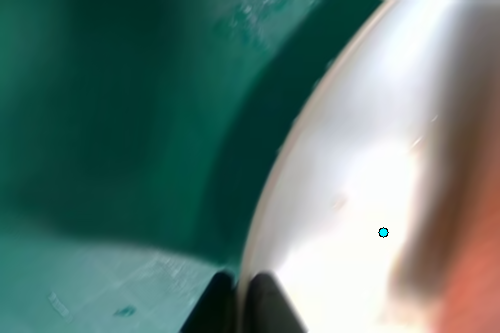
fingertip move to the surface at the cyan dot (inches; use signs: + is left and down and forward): -1.4, -0.2, 0.6
